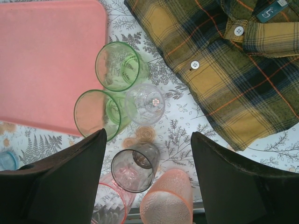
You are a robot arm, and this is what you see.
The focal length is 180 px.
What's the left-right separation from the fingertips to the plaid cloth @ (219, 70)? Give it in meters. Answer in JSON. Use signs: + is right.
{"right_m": 0.103}
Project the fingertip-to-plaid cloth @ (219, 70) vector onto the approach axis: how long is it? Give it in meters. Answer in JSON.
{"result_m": 0.139}
